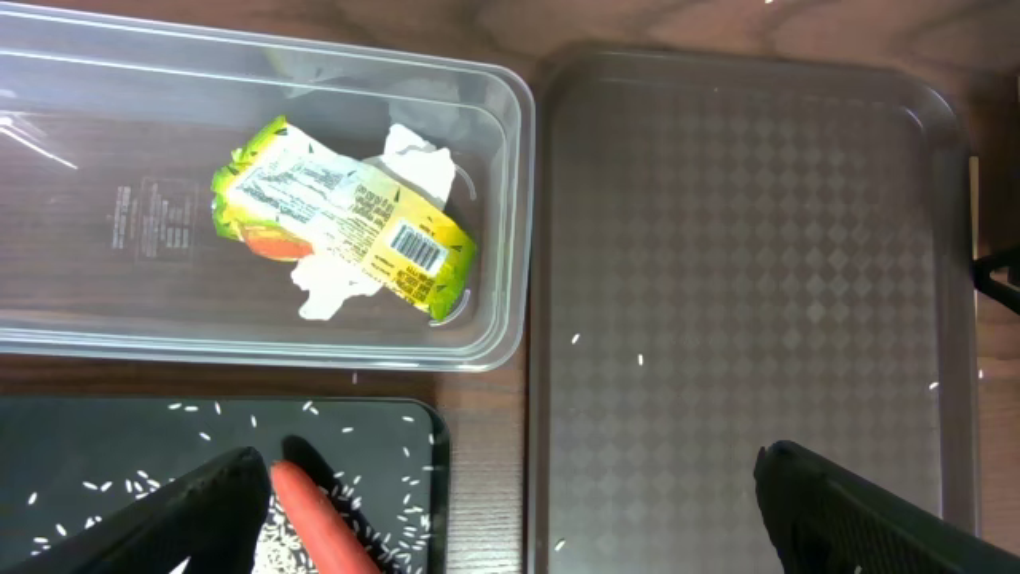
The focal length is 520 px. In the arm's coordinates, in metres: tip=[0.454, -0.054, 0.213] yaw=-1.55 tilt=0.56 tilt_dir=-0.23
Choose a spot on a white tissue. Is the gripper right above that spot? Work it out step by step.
White tissue: pixel (335, 281)
Spot straight below the gripper: (454, 371)
Error right in the image ~ -0.068 m
Error up in the image ~ 0.050 m
Image right, in the arm's axes = (cos(yaw), sin(yaw)) = (cos(-1.55), sin(-1.55)) = (0.021, -1.000)
Image up, in the arm's axes = (-sin(yaw), cos(yaw)) = (1.000, 0.021)
Move = error right * image right + error up * image up = -0.068 * (0.021, -1.000) + 0.050 * (1.000, 0.021) = (0.049, 0.069) m
New position = tip + move = (0.454, -0.054) + (0.049, 0.069) = (0.503, 0.015) m
Distance to move = sqrt(0.049**2 + 0.069**2) = 0.085 m
Lined up (within 0.02 m)? 0.085 >= 0.02, so no
